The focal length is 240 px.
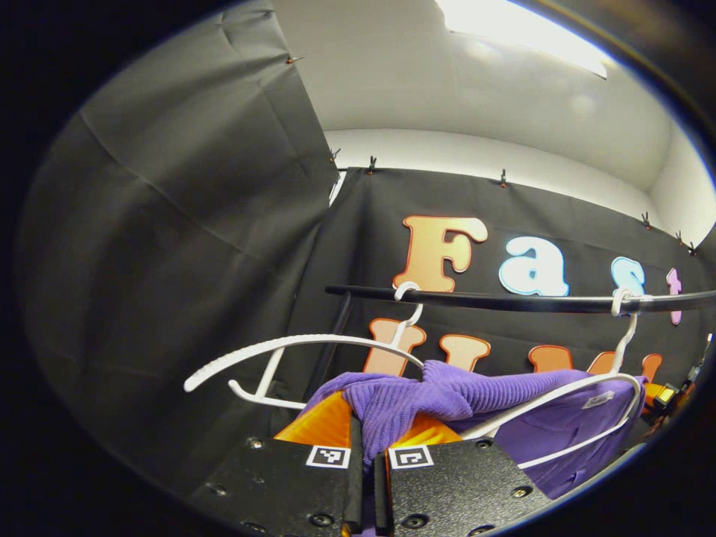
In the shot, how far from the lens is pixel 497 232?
65.2 cm

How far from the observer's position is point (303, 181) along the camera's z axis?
75.5cm

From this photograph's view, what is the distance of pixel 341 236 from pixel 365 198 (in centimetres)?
21.7

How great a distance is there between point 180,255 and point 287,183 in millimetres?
424

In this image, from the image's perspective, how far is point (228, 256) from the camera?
51.3 cm

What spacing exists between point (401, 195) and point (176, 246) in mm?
755

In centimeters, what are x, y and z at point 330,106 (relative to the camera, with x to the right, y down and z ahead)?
(-25.5, -152.5, 153.2)

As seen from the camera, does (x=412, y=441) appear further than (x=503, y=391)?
No

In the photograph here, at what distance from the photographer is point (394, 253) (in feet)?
2.405

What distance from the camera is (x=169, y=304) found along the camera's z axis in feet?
1.186

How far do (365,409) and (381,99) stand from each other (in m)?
2.020

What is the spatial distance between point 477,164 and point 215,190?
1665 mm

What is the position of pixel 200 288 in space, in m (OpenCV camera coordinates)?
(-0.346, 0.048, 0.438)

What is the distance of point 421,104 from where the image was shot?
1.343 m

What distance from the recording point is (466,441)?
6.1 cm

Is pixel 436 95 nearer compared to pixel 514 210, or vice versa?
pixel 514 210

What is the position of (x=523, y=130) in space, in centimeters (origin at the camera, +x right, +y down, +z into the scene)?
(130.8, -127.3, 124.4)

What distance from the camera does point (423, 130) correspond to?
1.622m

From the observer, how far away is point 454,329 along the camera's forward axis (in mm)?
562

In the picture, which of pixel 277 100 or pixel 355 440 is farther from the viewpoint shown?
pixel 277 100

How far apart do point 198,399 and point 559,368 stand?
0.883 metres

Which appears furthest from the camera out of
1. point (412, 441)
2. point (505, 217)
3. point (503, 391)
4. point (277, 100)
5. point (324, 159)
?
point (324, 159)

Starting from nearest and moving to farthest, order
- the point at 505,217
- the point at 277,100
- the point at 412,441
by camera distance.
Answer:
the point at 412,441, the point at 277,100, the point at 505,217
